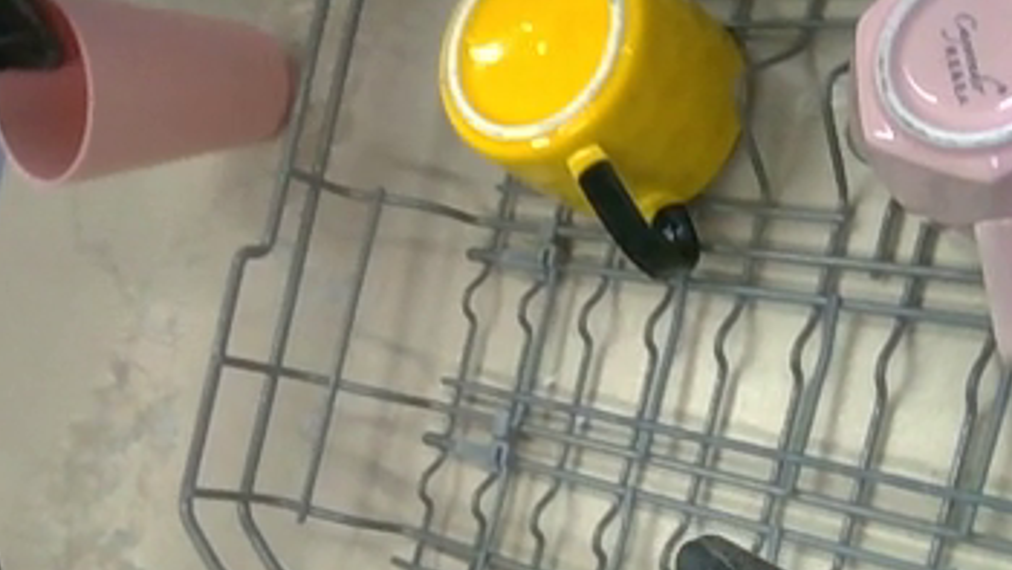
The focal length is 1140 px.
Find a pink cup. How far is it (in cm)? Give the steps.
Pixel: (154, 85)
Edges: (143, 7), (143, 166)
Apparent size = 166 − 7 = 159 px
Real size ≈ 7.0 cm
Distance from the camera = focal length × real size / apparent size = 1140 × 7.0 / 159 = 50.2 cm
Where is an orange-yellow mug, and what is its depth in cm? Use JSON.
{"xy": [585, 76], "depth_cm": 37.5}
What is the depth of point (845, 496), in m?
0.399
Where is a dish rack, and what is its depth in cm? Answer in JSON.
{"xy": [469, 432], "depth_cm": 50.4}
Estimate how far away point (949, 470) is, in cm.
37.6
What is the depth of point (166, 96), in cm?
51.6
